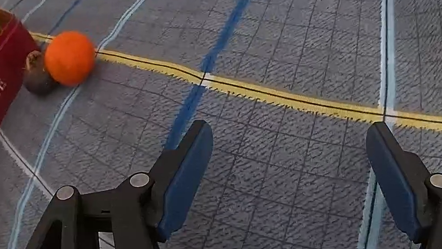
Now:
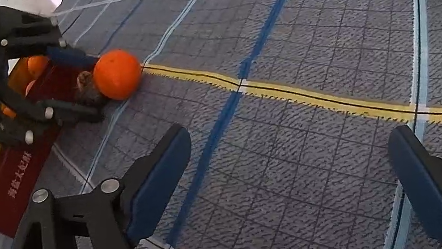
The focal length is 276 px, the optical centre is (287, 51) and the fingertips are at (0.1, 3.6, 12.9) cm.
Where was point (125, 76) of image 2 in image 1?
[79, 60]
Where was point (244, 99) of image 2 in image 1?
[209, 94]
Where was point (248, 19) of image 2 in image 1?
[213, 11]
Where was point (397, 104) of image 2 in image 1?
[365, 106]
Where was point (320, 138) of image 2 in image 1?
[291, 140]
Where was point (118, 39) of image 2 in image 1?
[70, 19]
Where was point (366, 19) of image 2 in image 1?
[335, 21]
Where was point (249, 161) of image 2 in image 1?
[213, 158]
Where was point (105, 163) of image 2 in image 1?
[55, 155]
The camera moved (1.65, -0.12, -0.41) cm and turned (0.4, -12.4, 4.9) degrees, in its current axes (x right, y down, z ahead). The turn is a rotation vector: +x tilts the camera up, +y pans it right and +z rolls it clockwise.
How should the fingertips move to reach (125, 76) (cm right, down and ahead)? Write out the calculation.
Same point in image 1: (79, 60)
Lens distortion: too large to triangulate
Depth by eye: about 18.3 cm
Right of the camera: about -12.4 cm
Down from the camera: about 1.9 cm
Offset = (right, down, depth) - fingertips = (-12.4, 1.9, 18.3) - (0.1, 3.6, 12.9) = (-12.5, -1.7, 5.4) cm
Between the fingers? no
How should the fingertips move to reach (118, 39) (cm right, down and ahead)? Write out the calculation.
Same point in image 1: (70, 19)
Lens distortion: too large to triangulate
Depth by eye: about 27.0 cm
Right of the camera: about -19.2 cm
Down from the camera: about -1.4 cm
Offset = (right, down, depth) - fingertips = (-19.2, -1.4, 27.0) - (0.1, 3.6, 12.9) = (-19.3, -5.0, 14.1) cm
Between the fingers? no
